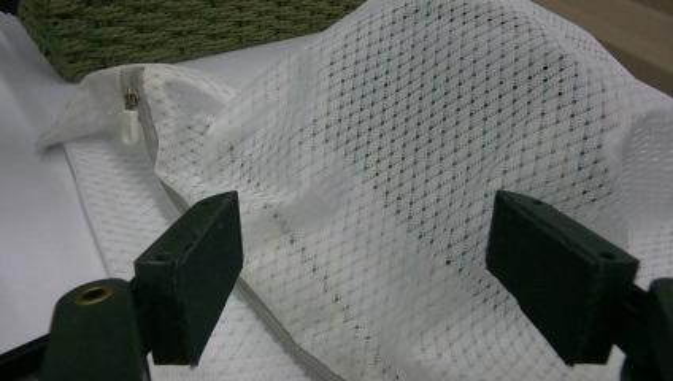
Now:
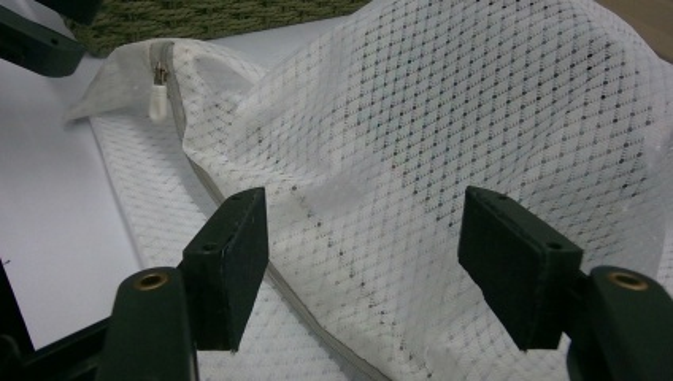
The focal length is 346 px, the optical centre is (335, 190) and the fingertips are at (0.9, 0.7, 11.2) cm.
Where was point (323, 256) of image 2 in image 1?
[296, 273]
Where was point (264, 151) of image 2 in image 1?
[236, 171]
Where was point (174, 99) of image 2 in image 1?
[146, 123]
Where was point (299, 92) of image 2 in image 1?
[268, 112]
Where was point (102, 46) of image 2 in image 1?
[77, 72]
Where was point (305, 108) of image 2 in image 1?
[275, 127]
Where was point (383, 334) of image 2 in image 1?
[357, 349]
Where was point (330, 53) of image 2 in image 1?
[298, 72]
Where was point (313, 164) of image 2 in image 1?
[284, 182]
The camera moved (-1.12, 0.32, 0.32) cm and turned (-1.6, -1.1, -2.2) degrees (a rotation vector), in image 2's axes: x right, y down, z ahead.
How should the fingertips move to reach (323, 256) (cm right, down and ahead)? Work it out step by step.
Match in image 1: (296, 273)
Lens distortion: small
Without the rotation = (296, 273) rotated by (1.6, 1.1, 2.2) degrees = (300, 261)
Parallax in x = 300 - 323 = -23 px
Pixels from centre = 300 - 335 = -35 px
Depth = (focal length * move right - pixels from centre * move ahead) / parallax = (346 * (-1.12) - (-35) * 0.32) / (-23) = (-387.52 - (-11.2)) / (-23) = -376.32 / (-23) = 16.4 cm
Right of the camera = (x - centre x) * depth / focal length = (323 - 335) * 16.4 / 346 = -0.6 cm
Down from the camera = (y - centre y) * depth / focal length = (256 - 190) * 16.4 / 346 = 3.1 cm
Offset = (right, down, depth) - fingertips = (-0.6, 3.1, 16.4) - (0.9, 0.7, 11.2) = (-1.5, 2.4, 5.2) cm
Between the fingers? no
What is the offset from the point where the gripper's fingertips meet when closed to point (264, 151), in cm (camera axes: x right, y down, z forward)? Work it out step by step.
Match in image 1: (236, 171)
Lens distortion: small
Without the rotation = (236, 171) rotated by (1.6, 1.1, 2.2) degrees = (244, 158)
Parallax in x = 244 - 264 = -20 px
Pixels from centre = 244 - 335 = -91 px
Depth = (focal length * move right - pixels from centre * move ahead) / parallax = (346 * (-1.12) - (-91) * 0.32) / (-20) = (-387.52 - (-29.12)) / (-20) = -358.4 / (-20) = 17.9 cm
Right of the camera = (x - centre x) * depth / focal length = (264 - 335) * 17.9 / 346 = -3.7 cm
Down from the camera = (y - centre y) * depth / focal length = (151 - 190) * 17.9 / 346 = -2.0 cm
Offset = (right, down, depth) - fingertips = (-3.7, -2.0, 17.9) - (0.9, 0.7, 11.2) = (-4.6, -2.7, 6.7) cm
Between the fingers? no
